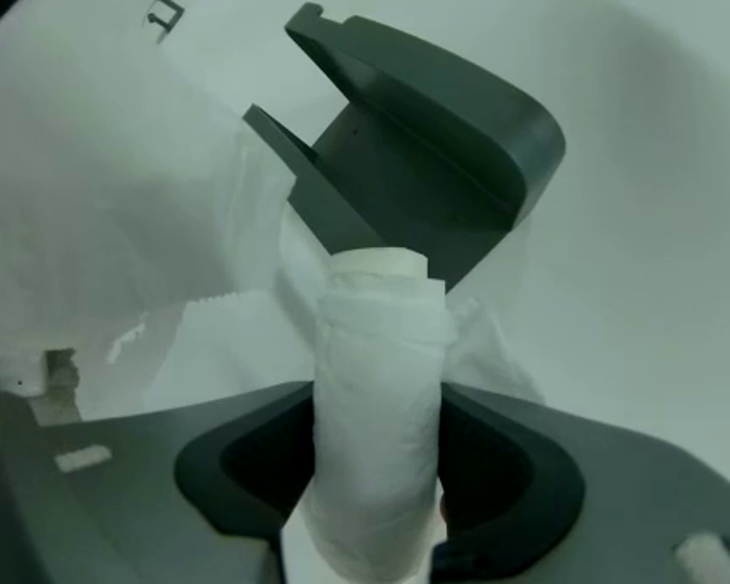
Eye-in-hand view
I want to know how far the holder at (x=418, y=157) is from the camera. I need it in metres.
~0.159 metres
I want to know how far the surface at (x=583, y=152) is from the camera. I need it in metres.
~0.107 metres
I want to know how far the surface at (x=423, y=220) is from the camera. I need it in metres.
~0.160 metres
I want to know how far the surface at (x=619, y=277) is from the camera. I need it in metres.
~0.105 metres
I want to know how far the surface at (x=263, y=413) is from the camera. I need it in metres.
~0.070 metres
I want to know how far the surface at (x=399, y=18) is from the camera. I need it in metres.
~0.149 metres
